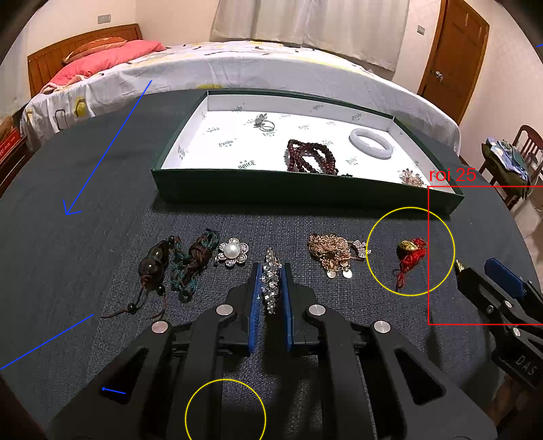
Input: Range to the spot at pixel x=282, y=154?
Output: 0.220 m
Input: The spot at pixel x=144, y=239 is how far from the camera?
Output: 0.135 m
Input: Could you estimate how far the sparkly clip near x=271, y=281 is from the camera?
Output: 0.122 m
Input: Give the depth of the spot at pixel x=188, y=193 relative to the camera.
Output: 0.152 m
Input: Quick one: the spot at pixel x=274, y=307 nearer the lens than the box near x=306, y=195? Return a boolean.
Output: True
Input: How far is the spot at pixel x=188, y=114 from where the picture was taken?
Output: 0.211 m
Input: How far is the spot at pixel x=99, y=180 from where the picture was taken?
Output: 0.169 m
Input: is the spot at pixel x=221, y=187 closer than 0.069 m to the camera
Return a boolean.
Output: False
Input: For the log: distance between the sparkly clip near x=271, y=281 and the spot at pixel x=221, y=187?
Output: 0.076 m
